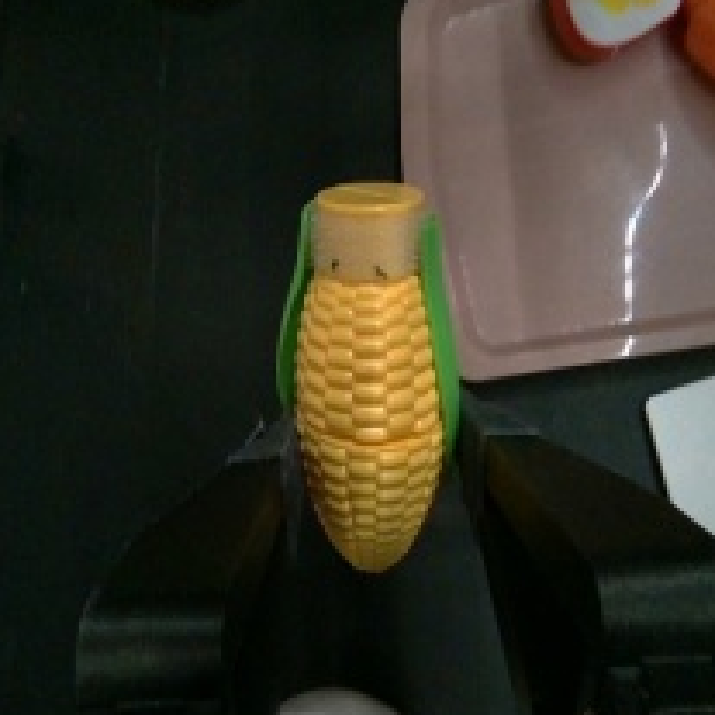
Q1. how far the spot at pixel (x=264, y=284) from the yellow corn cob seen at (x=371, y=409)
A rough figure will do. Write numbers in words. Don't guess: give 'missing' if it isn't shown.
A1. Sixteen centimetres

